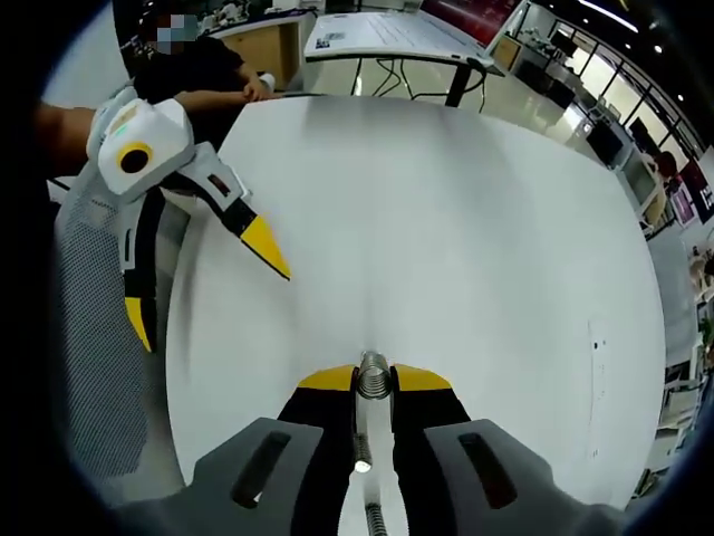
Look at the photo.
Question: Measure the straight-line distance from the point at (263, 277) to the spring at pixel (375, 377).
Answer: Approx. 6.5in.

Question: State how much farther from the camera the point at (243, 410) is than the spring at pixel (375, 377).
Answer: Approx. 2.5in.

Question: Please tell me the depth of the point at (358, 146) as seen from the camera.
Answer: Approx. 12.0in.

